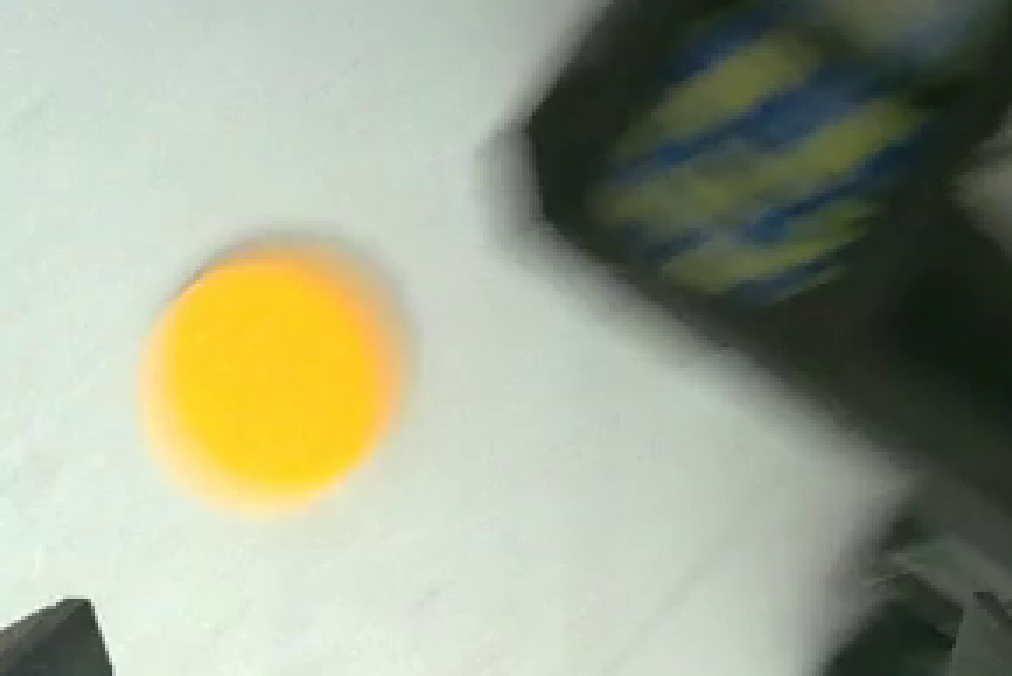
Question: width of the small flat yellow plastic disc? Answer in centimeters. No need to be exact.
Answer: That'd be about 6cm.

